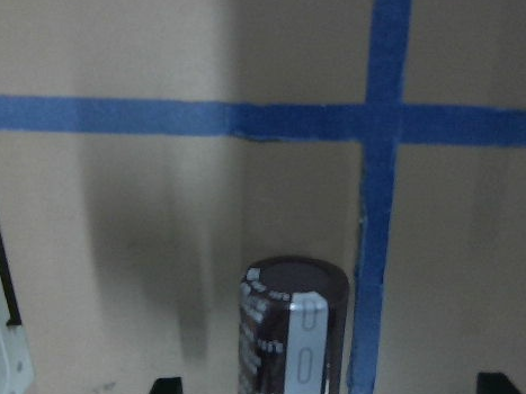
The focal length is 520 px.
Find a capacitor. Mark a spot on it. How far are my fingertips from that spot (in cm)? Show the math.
Where the fingertips would meet: at (326, 391), depth ~ 16.0 cm
Capacitor: at (294, 297), depth ~ 13.2 cm
Forward = object depth - fingertip depth = 13.2 - 16.0 = -2.8 cm
Right of the fingertips ~ -1.0 cm
Down from the fingertips ~ -3.4 cm
Distance = sqrt(forward**2 + right**2 + down**2) = sqrt((-2.8)**2 + (-1.0)**2 + (-3.4)**2) = 4.5 cm
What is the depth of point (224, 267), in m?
0.16
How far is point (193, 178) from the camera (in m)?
0.15
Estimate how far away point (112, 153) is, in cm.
14.8
